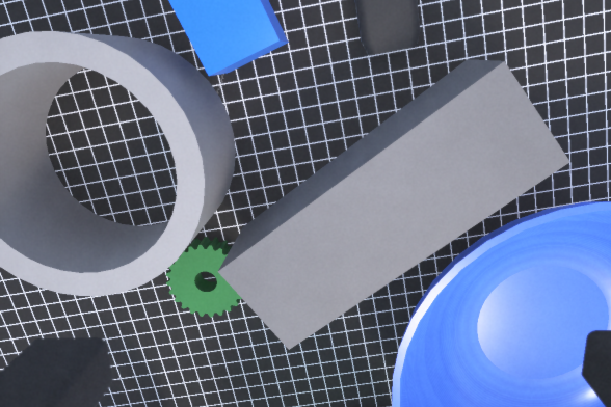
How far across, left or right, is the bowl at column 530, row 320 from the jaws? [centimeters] 9.2 right
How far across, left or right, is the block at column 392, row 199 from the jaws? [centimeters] 1.8 right
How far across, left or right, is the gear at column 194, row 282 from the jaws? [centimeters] 6.8 left
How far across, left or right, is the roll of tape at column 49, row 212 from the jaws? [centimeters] 12.4 left
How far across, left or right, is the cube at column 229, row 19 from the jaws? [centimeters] 4.0 left
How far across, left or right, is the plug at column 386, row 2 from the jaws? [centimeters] 1.7 right
